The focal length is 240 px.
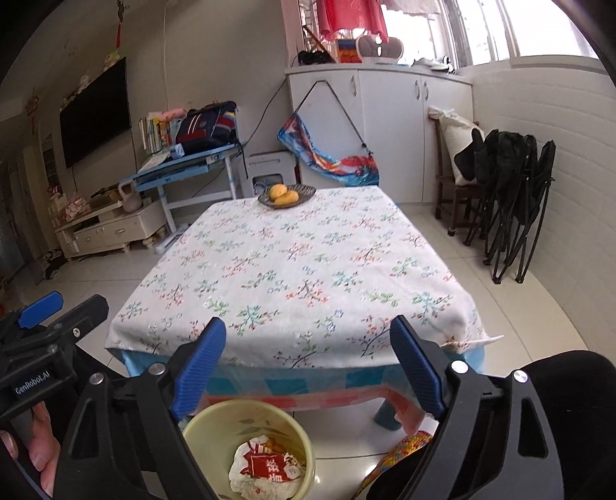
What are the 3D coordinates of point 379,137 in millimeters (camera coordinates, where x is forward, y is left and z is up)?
(1242, -426, 728)

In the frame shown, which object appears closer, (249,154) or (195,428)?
(195,428)

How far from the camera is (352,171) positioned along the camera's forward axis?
1.311 m

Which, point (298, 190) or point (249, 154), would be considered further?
point (249, 154)

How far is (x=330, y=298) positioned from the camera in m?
0.273

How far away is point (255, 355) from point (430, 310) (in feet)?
0.654

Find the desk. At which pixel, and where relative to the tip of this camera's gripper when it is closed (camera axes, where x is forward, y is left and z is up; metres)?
[300,269], offset (0.208, 0.012, 0.020)

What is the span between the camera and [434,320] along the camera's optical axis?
22.7 centimetres

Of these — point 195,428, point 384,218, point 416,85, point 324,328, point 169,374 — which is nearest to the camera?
point 169,374

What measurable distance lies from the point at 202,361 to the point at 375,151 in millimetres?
1465

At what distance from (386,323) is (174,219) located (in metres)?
1.978

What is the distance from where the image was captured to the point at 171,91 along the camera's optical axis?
123.1 centimetres

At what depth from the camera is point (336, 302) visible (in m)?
0.265

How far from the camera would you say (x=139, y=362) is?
0.906 ft

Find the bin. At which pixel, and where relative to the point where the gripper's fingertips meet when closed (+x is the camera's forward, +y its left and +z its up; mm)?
[250, 442], offset (251, 124, -358)

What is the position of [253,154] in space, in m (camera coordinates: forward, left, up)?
(1.528, 0.391, 0.738)

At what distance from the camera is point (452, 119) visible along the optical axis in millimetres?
1029

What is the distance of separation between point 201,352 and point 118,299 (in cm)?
142.7

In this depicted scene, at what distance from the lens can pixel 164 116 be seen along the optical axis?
1.259 metres

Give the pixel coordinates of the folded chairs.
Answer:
(512,200)
